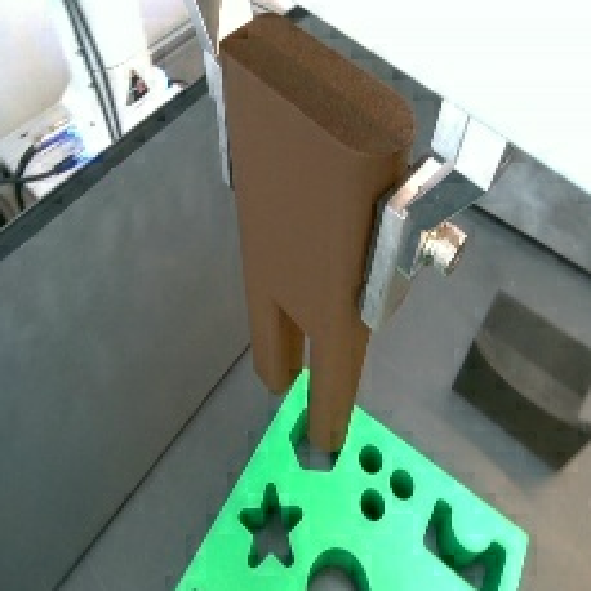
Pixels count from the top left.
the spot at (58, 70) depth (from camera) (centimeters): 75.3
depth of the spot at (21, 584) (centimeters): 34.8
range to the spot at (45, 455) (centimeters): 36.2
the spot at (104, 316)/the spot at (236, 94) closer to camera: spot at (236, 94)
